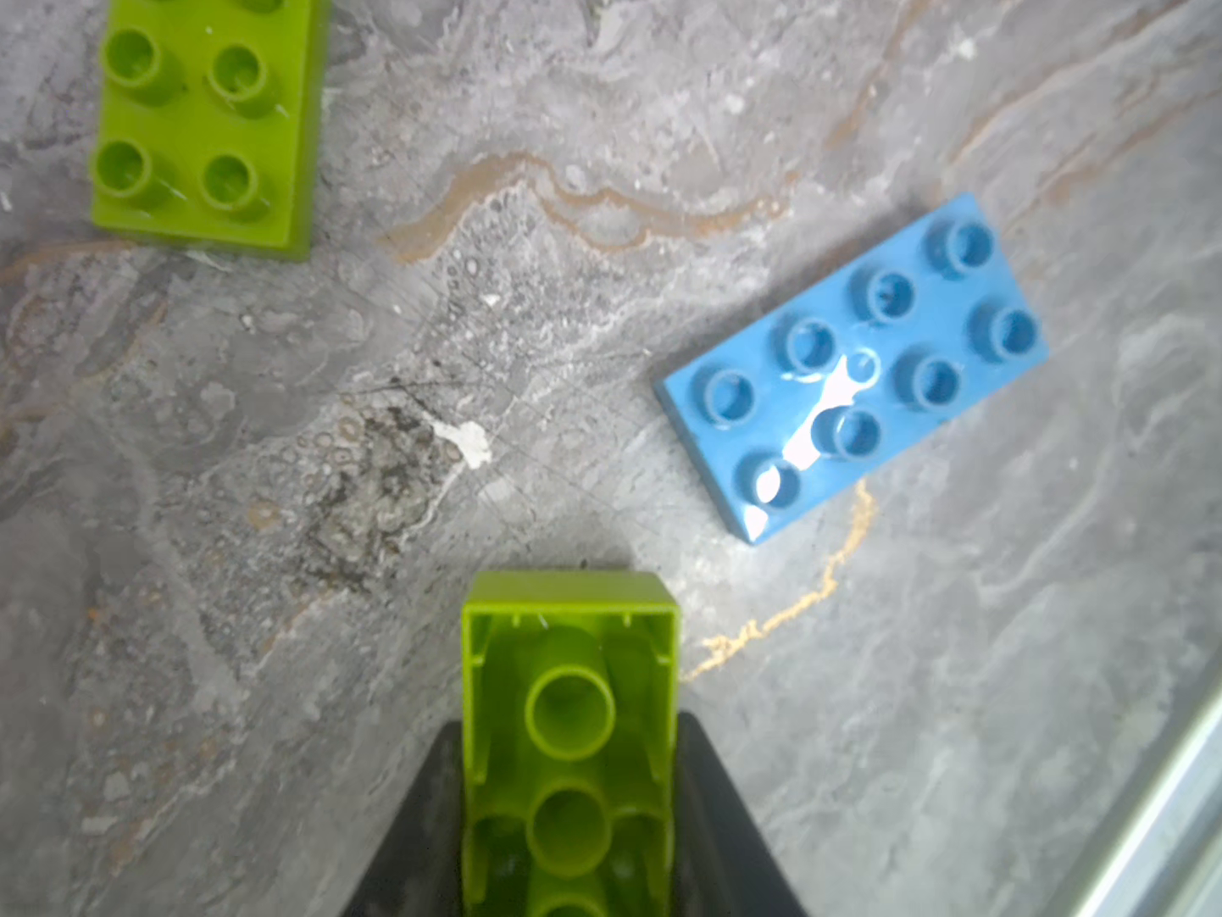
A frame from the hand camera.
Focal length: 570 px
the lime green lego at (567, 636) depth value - 8.6 centimeters
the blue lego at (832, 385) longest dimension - 6.5 centimeters
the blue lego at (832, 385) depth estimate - 9.9 centimeters
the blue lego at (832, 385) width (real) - 3.2 centimeters
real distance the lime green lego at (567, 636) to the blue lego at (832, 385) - 6.0 centimeters
